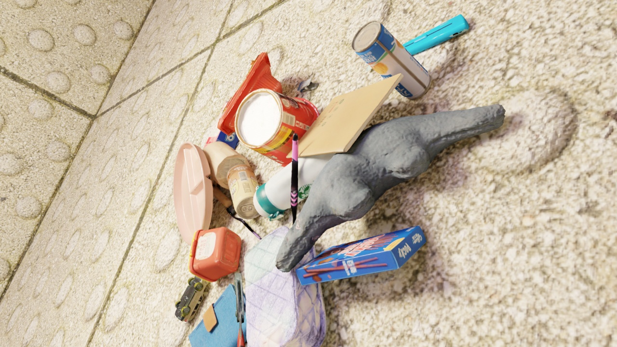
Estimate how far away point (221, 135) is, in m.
1.040
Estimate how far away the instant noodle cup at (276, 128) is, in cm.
81.5
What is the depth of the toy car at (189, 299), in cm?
86.8
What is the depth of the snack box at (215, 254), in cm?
83.9
